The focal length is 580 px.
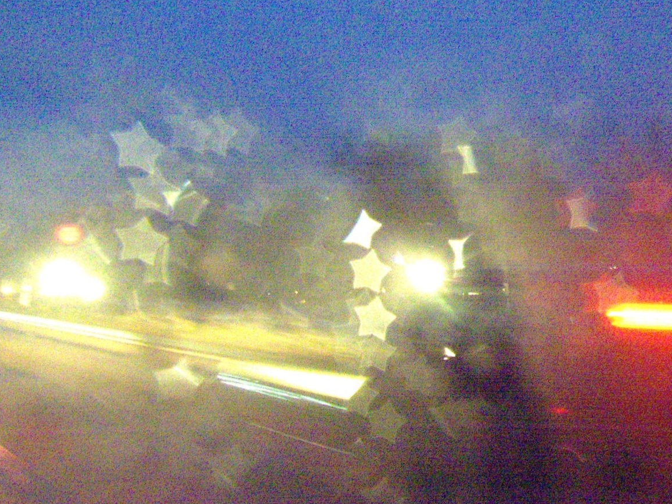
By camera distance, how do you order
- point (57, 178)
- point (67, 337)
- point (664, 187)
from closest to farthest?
point (67, 337) → point (57, 178) → point (664, 187)

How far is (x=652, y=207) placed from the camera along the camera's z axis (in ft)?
167

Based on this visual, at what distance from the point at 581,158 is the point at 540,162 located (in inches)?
168

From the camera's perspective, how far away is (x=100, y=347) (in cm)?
1152

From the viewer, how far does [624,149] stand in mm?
54081

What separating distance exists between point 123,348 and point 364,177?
50.8 metres

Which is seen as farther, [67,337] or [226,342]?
[67,337]

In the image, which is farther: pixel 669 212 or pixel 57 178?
pixel 669 212

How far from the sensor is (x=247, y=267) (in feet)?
263

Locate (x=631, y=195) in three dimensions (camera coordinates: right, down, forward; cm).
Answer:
(2752, -519, 5072)

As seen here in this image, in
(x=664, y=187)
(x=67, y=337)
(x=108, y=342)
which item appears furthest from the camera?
(x=664, y=187)

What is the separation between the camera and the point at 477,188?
64.8 meters

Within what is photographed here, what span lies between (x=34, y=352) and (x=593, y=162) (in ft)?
178

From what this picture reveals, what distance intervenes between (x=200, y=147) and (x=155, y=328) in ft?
33.0

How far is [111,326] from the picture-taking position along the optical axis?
13.8 metres

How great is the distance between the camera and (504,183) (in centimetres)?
6110

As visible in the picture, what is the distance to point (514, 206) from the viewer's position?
55961mm

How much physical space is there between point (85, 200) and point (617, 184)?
164 ft

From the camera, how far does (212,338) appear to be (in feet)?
34.6

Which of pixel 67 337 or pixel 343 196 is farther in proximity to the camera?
pixel 343 196

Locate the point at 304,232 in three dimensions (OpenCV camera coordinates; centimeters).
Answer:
(-383, -247, 7589)

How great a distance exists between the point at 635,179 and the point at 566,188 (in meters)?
20.3

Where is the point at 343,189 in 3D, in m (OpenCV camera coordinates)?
(0.92, -6.37, 60.84)
